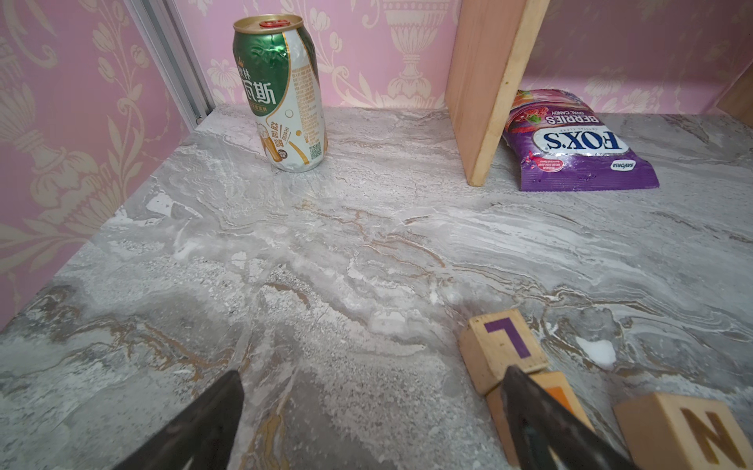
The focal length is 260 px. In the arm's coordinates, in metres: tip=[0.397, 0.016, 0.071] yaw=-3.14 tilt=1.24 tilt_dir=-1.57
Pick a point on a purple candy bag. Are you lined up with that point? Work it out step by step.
Purple candy bag: at (570, 142)
Where the gripper would land if lowered straight down: (371, 420)
Offset right in the image ≈ 0.193 m
Offset up in the image ≈ 0.209 m
Image right, in the arm's axes = (cos(yaw), sin(yaw)) = (cos(-3.14), sin(-3.14)) = (-1.000, -0.002)
Image up, in the arm's axes = (-sin(yaw), cos(yaw)) = (0.002, -1.000)
Move = offset right · image right + offset up · image up = 0.193 · (-1.000, -0.002) + 0.209 · (0.002, -1.000) = (-0.193, -0.209) m
New position = tip + move = (0.397, 0.016) + (-0.193, -0.209) = (0.204, -0.193) m
Length of the move = √((-0.193)² + (-0.209)²) = 0.284 m
Lined up (within 0.02 m)? 0.284 ≥ 0.02, so no
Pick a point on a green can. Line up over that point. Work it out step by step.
Green can: at (281, 93)
Where the gripper would land if lowered straight down: (371, 420)
Offset right in the image ≈ -0.076 m
Offset up in the image ≈ 0.195 m
Image right, in the arm's axes = (cos(yaw), sin(yaw)) = (cos(-3.14), sin(-3.14)) = (-1.000, -0.002)
Image up, in the arm's axes = (-sin(yaw), cos(yaw)) = (0.002, -1.000)
Move = offset right · image right + offset up · image up = -0.076 · (-1.000, -0.002) + 0.195 · (0.002, -1.000) = (0.076, -0.195) m
New position = tip + move = (0.397, 0.016) + (0.076, -0.195) = (0.473, -0.179) m
Length of the move = √(0.076² + (-0.195)²) = 0.209 m
Lined up before moving (within 0.02 m)? 0.209 ≥ 0.02, so no
